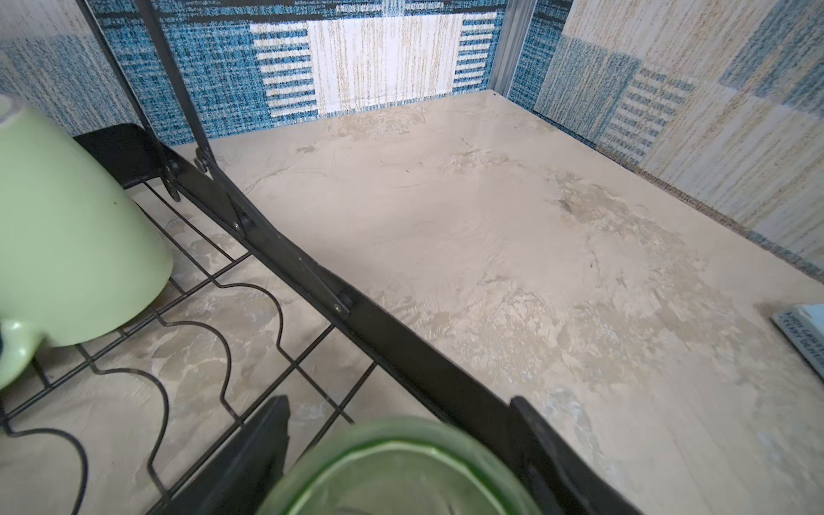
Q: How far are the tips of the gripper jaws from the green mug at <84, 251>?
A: around 0.167 m
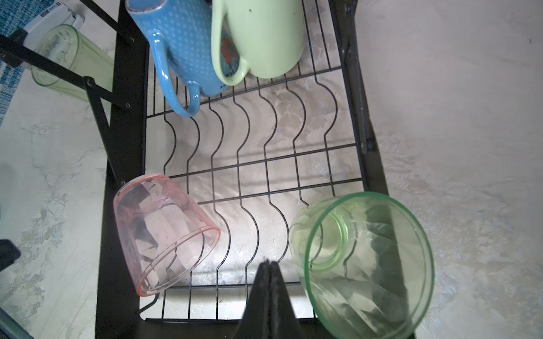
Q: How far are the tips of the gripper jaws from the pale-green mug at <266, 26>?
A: around 0.195 m
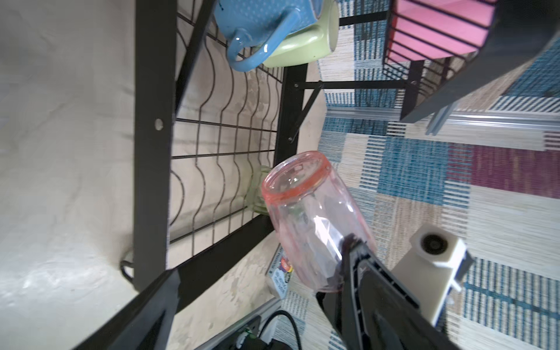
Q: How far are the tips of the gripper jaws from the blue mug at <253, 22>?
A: around 0.223 m
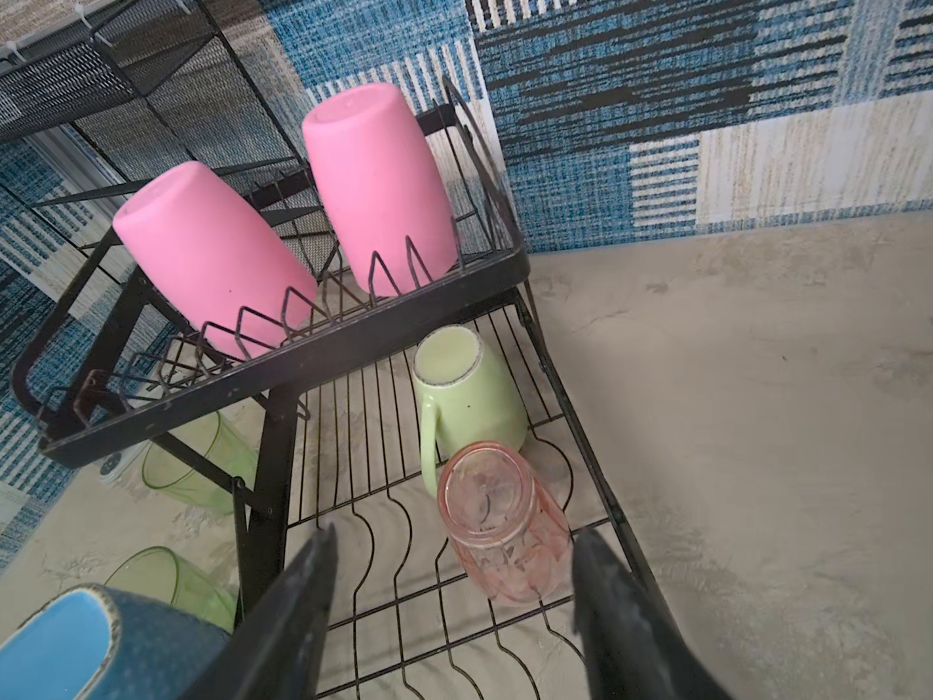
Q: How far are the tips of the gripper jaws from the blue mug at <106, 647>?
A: around 0.155 m
